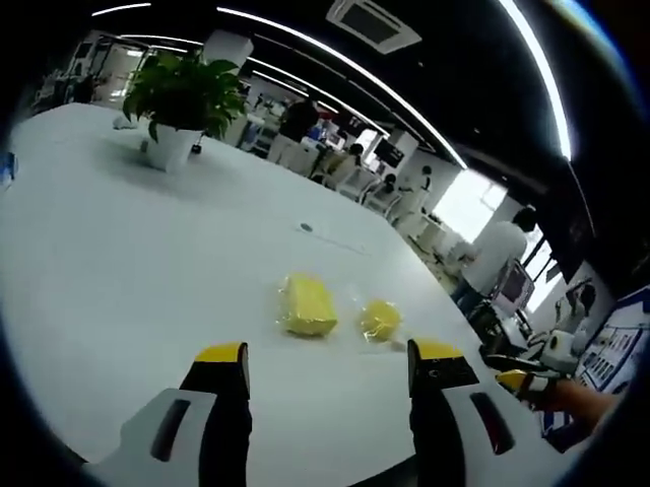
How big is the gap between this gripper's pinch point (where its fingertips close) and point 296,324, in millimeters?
188

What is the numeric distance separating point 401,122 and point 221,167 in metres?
6.342

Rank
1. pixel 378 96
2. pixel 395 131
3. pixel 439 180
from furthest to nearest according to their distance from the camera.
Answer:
pixel 395 131 > pixel 439 180 > pixel 378 96

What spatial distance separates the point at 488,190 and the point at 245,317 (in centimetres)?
586.0

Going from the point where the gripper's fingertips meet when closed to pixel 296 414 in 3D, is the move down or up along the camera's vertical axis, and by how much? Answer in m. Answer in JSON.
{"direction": "down", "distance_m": 0.153}

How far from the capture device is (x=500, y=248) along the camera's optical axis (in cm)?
152.6

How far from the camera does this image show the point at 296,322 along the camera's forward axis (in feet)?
0.962

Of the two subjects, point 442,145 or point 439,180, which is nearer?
point 442,145

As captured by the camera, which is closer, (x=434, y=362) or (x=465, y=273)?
(x=434, y=362)

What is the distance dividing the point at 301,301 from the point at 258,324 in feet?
0.240

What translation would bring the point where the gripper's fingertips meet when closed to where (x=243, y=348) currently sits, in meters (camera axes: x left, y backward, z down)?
(0.039, 0.035, 0.000)

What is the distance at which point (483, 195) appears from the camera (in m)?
4.277

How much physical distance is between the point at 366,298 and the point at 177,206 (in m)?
0.479

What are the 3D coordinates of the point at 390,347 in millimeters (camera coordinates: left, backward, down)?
(-123, -386, 209)

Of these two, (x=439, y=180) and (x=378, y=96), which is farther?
(x=439, y=180)

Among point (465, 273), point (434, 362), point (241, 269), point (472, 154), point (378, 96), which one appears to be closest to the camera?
point (434, 362)

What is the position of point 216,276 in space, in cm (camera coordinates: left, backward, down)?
(17.9, -30.7, 5.2)

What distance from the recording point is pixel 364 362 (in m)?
0.323

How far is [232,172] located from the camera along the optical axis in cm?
66.9

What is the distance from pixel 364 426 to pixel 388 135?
297.44 inches

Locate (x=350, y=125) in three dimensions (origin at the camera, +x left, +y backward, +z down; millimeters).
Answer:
(-362, -3223, -2000)

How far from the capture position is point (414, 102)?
3.682 metres

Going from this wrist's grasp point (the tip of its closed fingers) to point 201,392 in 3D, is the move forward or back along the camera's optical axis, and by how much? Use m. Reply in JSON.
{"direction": "back", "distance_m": 0.069}

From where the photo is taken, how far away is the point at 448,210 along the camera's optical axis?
4.988 m

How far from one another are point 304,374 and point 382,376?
148 mm

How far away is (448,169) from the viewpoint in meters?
5.215

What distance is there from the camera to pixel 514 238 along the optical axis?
140.6 cm
